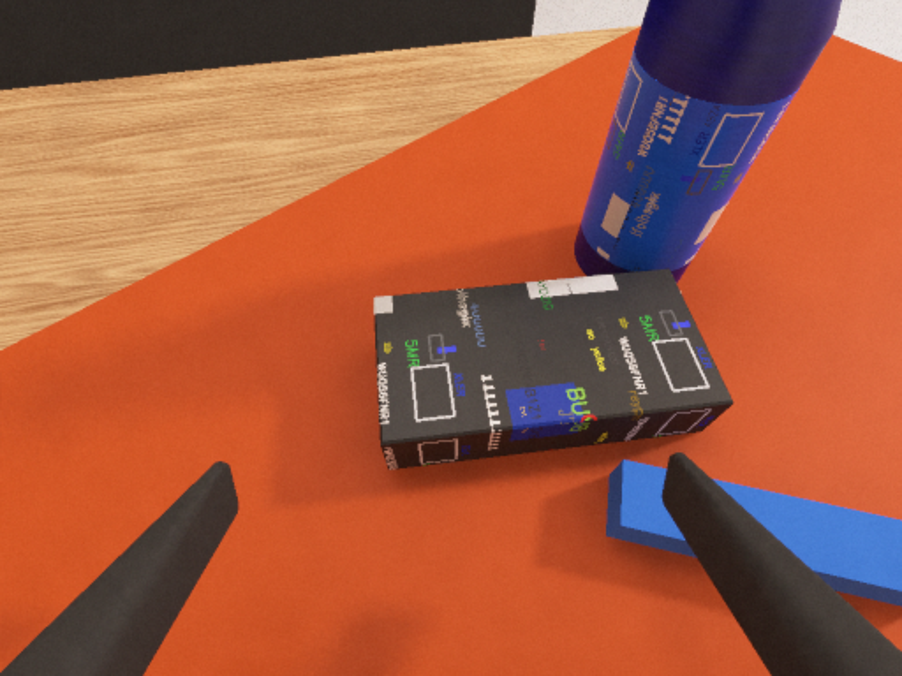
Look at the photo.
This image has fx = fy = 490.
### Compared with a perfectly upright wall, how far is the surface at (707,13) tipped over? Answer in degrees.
21 degrees

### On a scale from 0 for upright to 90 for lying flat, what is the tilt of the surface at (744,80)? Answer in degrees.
0 degrees

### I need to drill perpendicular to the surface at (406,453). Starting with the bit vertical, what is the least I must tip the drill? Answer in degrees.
90 degrees

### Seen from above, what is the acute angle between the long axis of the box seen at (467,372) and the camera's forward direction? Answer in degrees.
83 degrees

